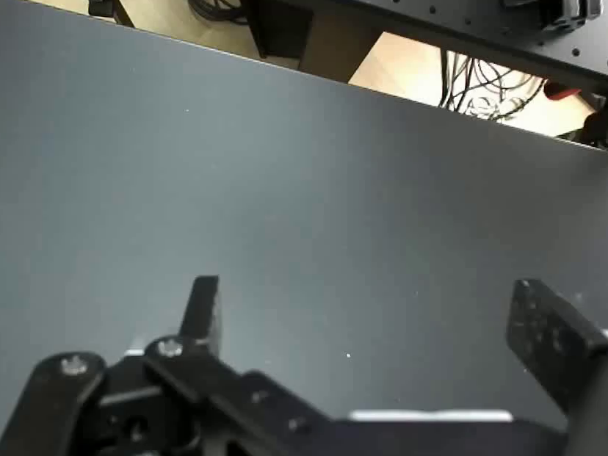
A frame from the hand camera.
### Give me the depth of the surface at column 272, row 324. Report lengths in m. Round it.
The depth is 0.43 m.

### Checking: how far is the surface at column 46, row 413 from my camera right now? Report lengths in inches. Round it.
It's about 4 in away.

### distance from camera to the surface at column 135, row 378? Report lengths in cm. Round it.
Around 11 cm.

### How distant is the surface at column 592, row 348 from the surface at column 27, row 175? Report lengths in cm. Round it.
~40 cm

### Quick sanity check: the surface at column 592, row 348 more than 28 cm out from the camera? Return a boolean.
False

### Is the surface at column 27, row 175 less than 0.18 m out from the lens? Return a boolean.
False

